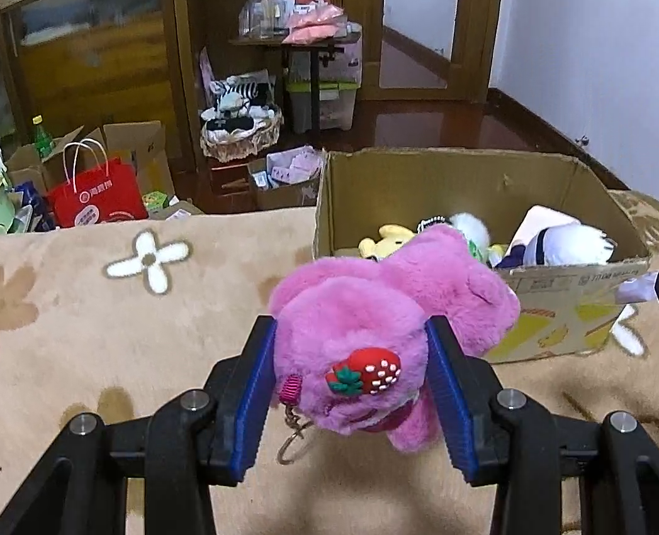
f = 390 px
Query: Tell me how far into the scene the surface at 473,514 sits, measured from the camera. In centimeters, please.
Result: around 20.0 centimeters
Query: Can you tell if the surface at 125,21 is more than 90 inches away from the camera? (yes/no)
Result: no
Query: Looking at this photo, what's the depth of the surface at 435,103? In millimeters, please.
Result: around 1930 millimeters
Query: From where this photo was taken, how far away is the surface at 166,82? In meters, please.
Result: around 1.132 meters
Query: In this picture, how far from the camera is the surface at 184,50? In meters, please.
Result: around 1.025 meters
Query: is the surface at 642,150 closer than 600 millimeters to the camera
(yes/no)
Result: no
